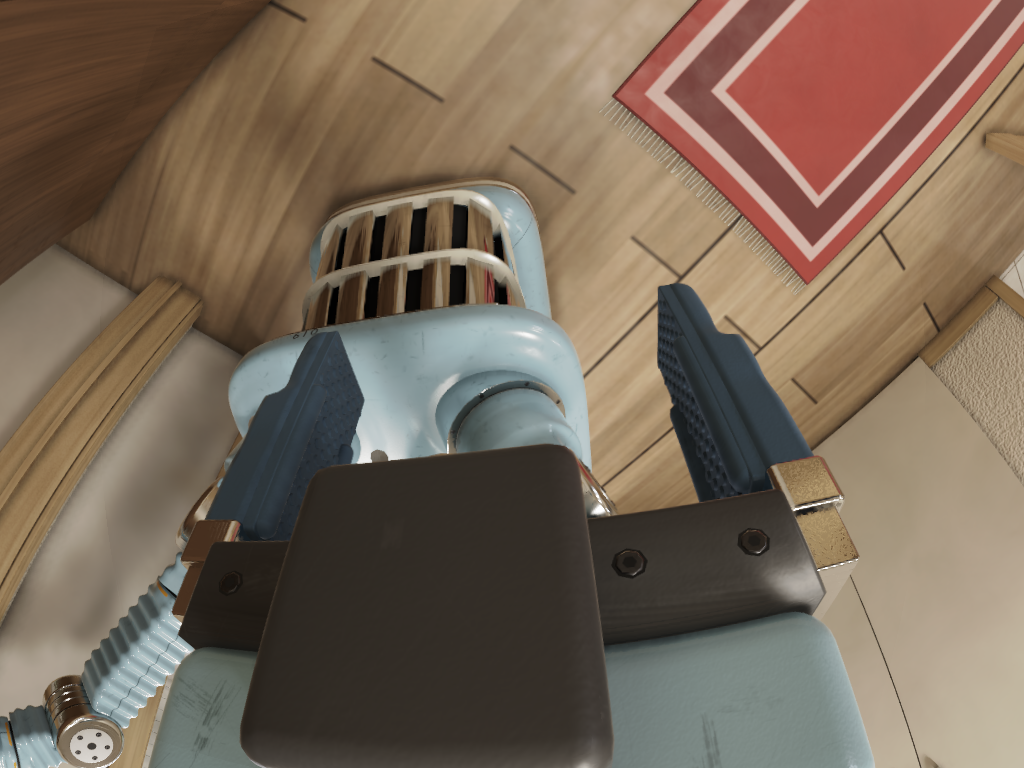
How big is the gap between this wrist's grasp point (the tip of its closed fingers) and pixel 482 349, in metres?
0.468

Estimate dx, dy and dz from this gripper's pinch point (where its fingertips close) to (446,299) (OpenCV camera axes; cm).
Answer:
(-8.9, -10.8, 57.5)

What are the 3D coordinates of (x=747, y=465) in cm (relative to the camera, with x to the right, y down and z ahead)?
(4.3, 1.5, 8.9)

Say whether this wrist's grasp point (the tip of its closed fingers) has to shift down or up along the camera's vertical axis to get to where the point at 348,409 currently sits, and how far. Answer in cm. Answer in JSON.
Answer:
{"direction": "down", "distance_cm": 1.9}

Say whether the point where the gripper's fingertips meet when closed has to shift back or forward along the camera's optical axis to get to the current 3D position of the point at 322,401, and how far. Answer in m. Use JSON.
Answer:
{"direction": "back", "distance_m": 0.028}

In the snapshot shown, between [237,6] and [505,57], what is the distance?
49.6 centimetres

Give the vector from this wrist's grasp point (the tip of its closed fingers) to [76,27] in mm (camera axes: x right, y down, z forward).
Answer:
(-469, -375, 177)

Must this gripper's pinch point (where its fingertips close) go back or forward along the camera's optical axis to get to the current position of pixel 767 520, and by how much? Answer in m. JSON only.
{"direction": "back", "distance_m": 0.091}

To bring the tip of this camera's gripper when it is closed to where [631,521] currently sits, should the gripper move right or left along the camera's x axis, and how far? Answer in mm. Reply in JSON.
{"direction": "right", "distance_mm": 20}

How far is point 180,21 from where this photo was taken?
53.3 centimetres

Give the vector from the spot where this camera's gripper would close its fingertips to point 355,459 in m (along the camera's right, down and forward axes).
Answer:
(-0.216, 0.117, 0.553)

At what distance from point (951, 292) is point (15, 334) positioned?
2.389 metres

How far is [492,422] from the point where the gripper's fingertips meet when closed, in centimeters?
43.4

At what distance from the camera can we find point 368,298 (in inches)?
30.46

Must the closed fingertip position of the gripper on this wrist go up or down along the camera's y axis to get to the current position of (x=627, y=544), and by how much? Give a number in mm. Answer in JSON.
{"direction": "down", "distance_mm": 34}

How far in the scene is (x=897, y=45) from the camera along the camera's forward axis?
753mm

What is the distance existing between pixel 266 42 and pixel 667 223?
903 mm

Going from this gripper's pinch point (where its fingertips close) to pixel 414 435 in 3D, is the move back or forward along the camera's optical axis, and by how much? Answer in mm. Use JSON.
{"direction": "forward", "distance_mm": 547}

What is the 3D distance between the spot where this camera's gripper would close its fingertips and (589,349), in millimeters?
1107

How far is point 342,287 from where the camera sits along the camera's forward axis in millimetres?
774
